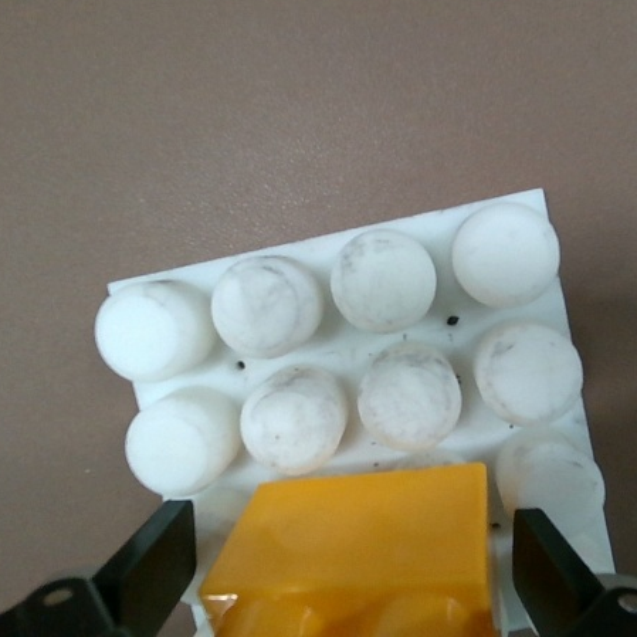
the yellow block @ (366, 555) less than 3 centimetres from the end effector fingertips no
